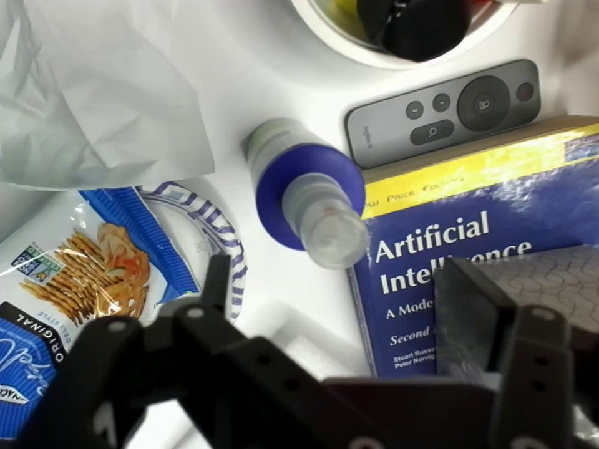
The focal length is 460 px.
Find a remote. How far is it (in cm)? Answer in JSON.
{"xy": [443, 113], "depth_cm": 32.8}
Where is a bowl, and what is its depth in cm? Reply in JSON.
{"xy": [359, 52], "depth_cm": 26.4}
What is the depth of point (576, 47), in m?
0.33
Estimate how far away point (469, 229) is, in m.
0.32
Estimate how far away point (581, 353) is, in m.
0.11
